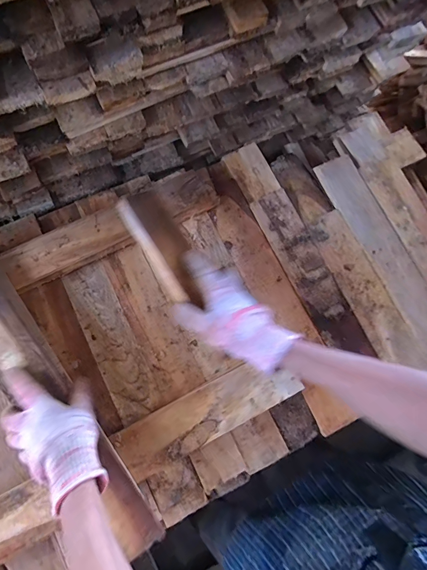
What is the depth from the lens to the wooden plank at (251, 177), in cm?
64.9
